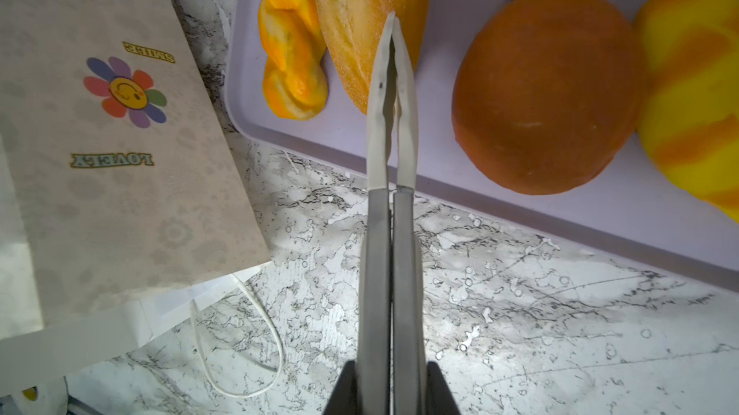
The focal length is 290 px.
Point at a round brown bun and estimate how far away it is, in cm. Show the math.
Position in the image: (551, 81)
Endpoints: (477, 35), (621, 146)
Apparent size = √((621 - 477)² + (146 - 35)²) = 182 px
Physical size ≈ 8.8 cm
Depth = focal length × physical size / apparent size = 290 × 8.8 / 182 = 14.0 cm
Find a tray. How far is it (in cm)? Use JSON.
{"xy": [631, 216], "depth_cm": 16.9}
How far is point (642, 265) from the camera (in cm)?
15.8
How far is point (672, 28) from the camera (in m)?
0.131
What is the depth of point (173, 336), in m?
0.304
